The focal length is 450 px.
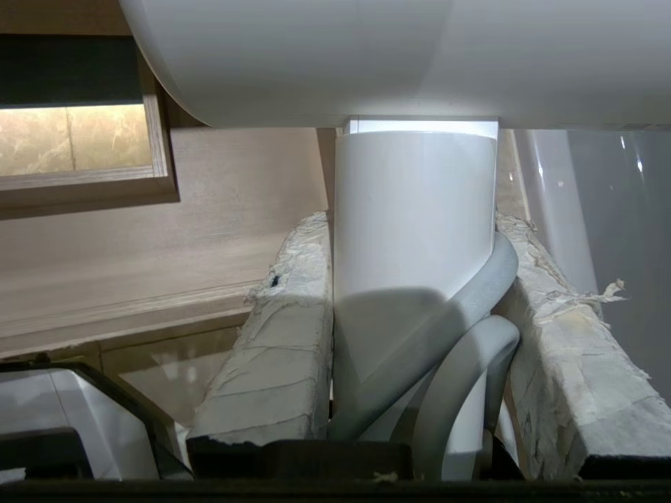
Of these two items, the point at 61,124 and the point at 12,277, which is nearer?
the point at 12,277

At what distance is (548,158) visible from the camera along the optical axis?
1.698 ft

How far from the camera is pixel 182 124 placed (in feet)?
2.433

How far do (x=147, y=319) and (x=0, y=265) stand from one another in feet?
0.907

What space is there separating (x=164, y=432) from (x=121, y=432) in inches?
3.80

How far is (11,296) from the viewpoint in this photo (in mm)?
668

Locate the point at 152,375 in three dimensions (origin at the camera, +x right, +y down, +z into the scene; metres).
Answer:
(-0.367, 0.250, 0.940)

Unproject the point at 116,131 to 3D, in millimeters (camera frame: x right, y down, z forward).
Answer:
(-430, -238, 926)

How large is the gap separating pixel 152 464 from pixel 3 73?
63.3cm

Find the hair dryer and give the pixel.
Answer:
[414, 230]

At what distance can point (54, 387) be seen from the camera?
27.36 inches

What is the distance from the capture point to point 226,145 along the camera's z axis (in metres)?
0.764

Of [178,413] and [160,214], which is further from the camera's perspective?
[178,413]

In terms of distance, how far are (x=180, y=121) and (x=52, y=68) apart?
0.629ft

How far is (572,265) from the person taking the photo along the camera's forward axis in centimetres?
49.5

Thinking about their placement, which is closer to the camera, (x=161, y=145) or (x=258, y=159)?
(x=161, y=145)

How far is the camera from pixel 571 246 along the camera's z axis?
50.0cm

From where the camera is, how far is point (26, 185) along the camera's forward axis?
578 millimetres
